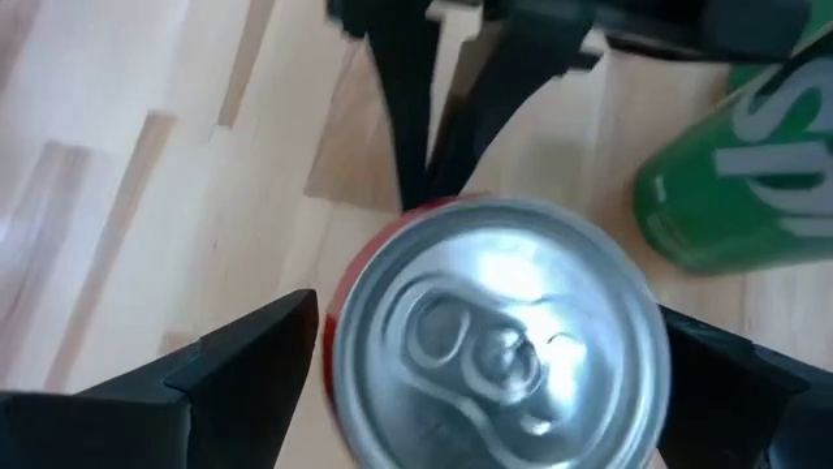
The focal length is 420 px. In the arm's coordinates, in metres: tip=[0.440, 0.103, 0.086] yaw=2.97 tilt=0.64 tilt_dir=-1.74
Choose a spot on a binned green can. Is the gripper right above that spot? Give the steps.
Binned green can: pixel (733, 188)
Spot straight below the gripper: (462, 309)
Offset right in the image: about 0.090 m
Offset up in the image: about 0.040 m
Image right, in the arm's axes = (cos(yaw), sin(yaw)) = (cos(2.97), sin(2.97)) = (-0.985, 0.171)
Image up, in the arm's axes = (-sin(yaw), cos(yaw)) = (-0.171, -0.985)
Move = offset right * image right + offset up * image up = 0.090 * (-0.985, 0.171) + 0.040 * (-0.171, -0.985) = (-0.095, -0.024) m
Goal = tip + move = (0.440, 0.103) + (-0.095, -0.024) = (0.345, 0.079) m
Distance to move = sqrt((-0.095)^2 + (-0.024)^2) = 0.098 m
Lined up (within 0.02 m)? 0.098 >= 0.02, so no
